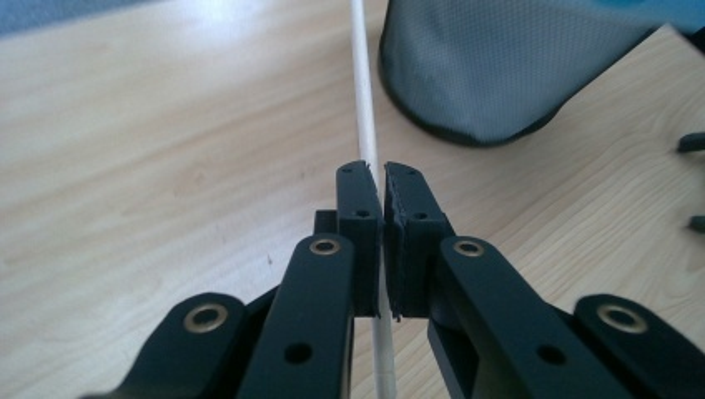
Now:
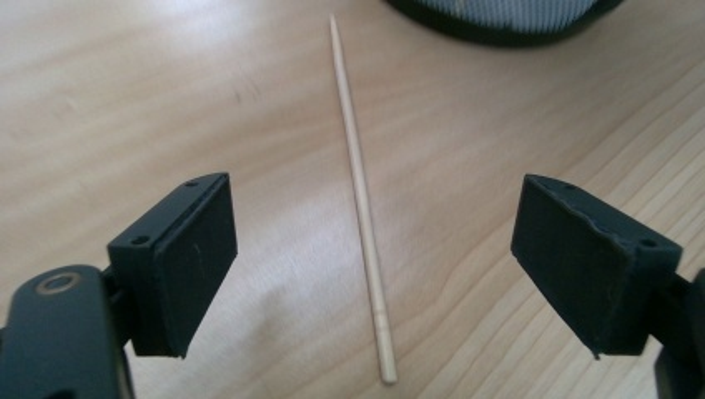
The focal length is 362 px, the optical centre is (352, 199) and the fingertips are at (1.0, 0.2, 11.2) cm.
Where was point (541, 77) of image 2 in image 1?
[488, 169]
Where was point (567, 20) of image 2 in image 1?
[507, 135]
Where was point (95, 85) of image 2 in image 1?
[217, 161]
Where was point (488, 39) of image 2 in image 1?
[458, 140]
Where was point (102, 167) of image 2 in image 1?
[226, 216]
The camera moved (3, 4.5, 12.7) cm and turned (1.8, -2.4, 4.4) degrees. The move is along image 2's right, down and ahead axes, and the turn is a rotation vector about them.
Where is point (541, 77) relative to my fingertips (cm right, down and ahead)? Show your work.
Same point in image 1: (488, 169)
Lens distortion: small
With the camera's turn undone = (488, 169) rotated by (-1.8, 2.4, -4.4) degrees = (503, 169)
Shift in y = 169 - 77 = 92 px
Pixels from centre = 169 - 199 = -30 px
Depth = (focal length * move down - pixels from centre * move ahead) / shift = (362 * 4.5 - (-30) * 12.7) / 92 = (1629 - (-381)) / 92 = 2010 / 92 = 21.8 cm
Right of the camera ≈ 11.5 cm
Down from the camera ≈ -7.5 cm
From the fingertips = (right, down, depth) - fingertips = (11.5, -7.5, 21.8) - (1.0, 0.2, 11.2) = (10.5, -7.7, 10.6) cm
Between the fingers? no
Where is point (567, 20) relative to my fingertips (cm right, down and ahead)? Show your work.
Same point in image 1: (507, 135)
Lens distortion: small
With the camera's turn undone = (507, 135) rotated by (-1.8, 2.4, -4.4) degrees = (519, 133)
Shift in y = 133 - 20 = 113 px
Pixels from centre = 133 - 199 = -66 px
Depth = (focal length * move down - pixels from centre * move ahead) / shift = (362 * 4.5 - (-66) * 12.7) / 113 = (1629 - (-838.2)) / 113 = 2467.2 / 113 = 21.8 cm
Right of the camera ≈ 13.1 cm
Down from the camera ≈ -10.9 cm
From the fingertips = (right, down, depth) - fingertips = (13.1, -10.9, 21.8) - (1.0, 0.2, 11.2) = (12.1, -11.1, 10.6) cm
Between the fingers? no
